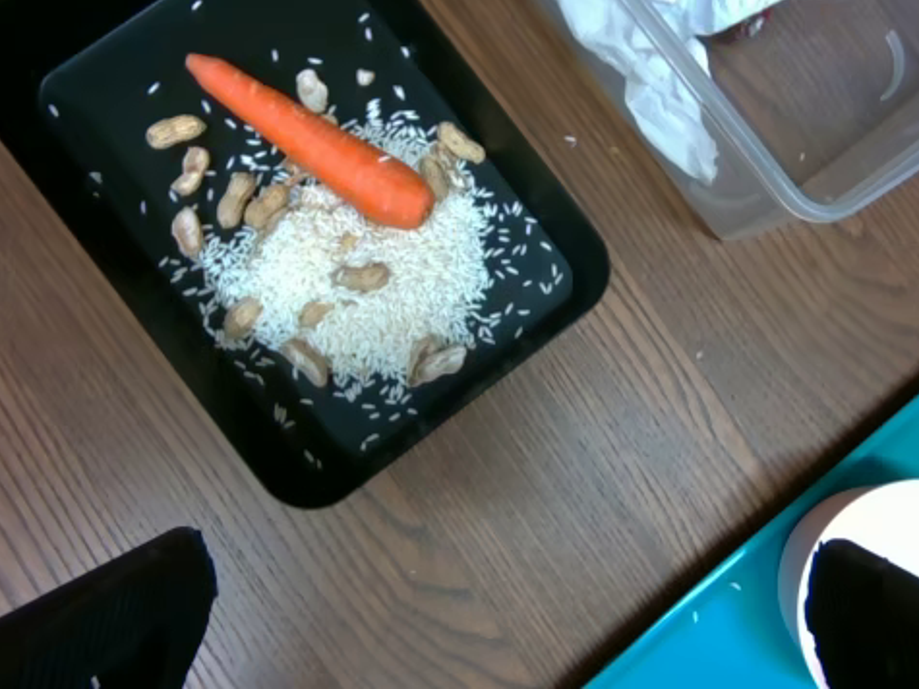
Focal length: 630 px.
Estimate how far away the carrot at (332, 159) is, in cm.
30.4
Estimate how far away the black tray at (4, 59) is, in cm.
29.4
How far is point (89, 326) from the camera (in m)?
0.308
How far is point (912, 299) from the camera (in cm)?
33.8
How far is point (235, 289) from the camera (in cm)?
30.8
